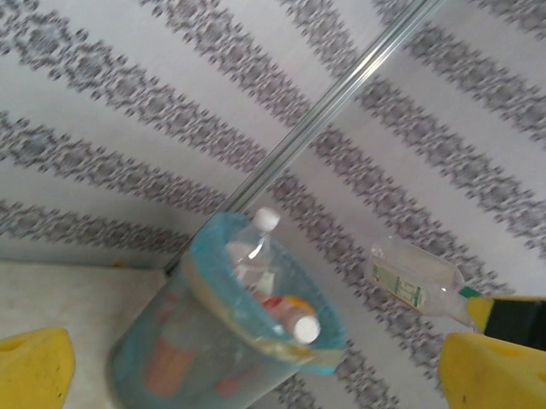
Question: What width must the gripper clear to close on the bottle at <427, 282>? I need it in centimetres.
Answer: 6.5

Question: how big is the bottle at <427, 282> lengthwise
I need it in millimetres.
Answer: 122

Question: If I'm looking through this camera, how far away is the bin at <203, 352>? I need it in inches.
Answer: 18.7

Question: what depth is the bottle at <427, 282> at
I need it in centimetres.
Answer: 42.8

